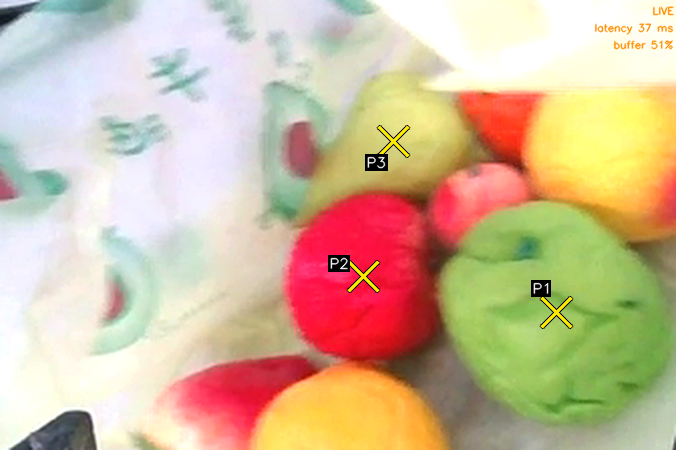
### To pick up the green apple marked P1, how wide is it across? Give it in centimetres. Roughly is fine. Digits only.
8

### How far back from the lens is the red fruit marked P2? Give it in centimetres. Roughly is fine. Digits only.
29

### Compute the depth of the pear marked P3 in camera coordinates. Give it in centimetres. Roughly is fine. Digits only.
33

